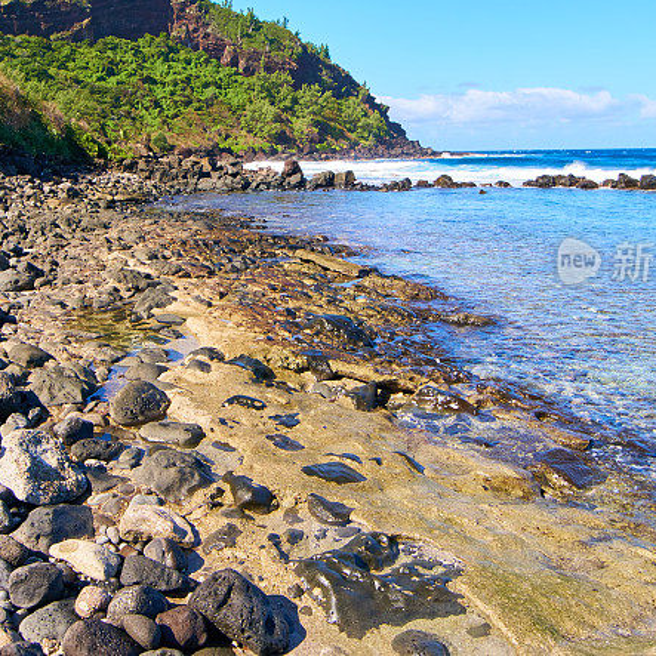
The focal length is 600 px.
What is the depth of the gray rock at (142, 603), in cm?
385.7
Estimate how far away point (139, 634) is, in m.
3.65
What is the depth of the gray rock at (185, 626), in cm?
373.8
